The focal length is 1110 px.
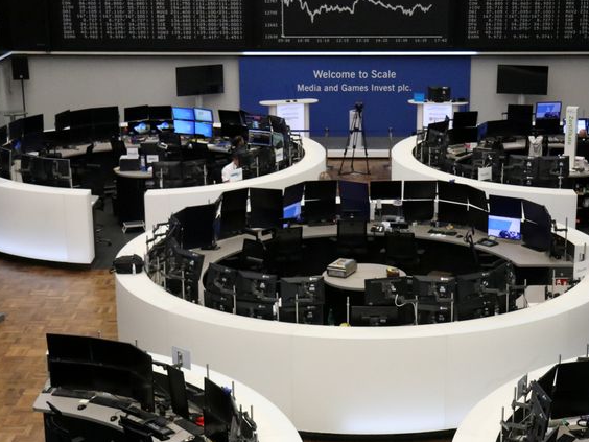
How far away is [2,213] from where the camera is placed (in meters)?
14.6

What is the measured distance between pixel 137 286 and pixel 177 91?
9.93 m

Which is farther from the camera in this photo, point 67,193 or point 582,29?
point 582,29

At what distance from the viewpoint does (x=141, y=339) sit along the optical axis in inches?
405

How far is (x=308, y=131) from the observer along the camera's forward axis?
19604 millimetres

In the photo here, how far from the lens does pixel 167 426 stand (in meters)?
8.23

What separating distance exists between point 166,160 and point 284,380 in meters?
7.61

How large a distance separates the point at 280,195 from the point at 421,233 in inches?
66.1

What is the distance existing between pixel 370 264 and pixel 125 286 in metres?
2.96

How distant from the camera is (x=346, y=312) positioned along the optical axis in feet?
38.8

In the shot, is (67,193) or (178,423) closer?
(178,423)

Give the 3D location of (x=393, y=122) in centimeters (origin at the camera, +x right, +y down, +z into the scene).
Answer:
(182, -181, 2046)

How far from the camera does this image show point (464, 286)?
982 cm

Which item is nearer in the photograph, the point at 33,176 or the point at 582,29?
the point at 33,176

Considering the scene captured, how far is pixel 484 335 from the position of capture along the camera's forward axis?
30.7 feet

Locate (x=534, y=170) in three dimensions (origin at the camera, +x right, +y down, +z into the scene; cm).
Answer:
(323, -67, 1492)

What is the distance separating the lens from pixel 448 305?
9.84m

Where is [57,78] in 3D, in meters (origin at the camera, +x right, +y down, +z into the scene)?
(-4.30, -2.58, 20.37)

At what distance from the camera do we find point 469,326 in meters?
9.42

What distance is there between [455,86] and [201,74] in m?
4.60

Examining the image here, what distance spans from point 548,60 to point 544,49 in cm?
44

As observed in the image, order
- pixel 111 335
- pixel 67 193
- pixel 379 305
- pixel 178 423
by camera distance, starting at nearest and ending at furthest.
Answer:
1. pixel 178 423
2. pixel 379 305
3. pixel 111 335
4. pixel 67 193

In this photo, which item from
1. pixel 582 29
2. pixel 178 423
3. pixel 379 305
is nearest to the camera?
pixel 178 423
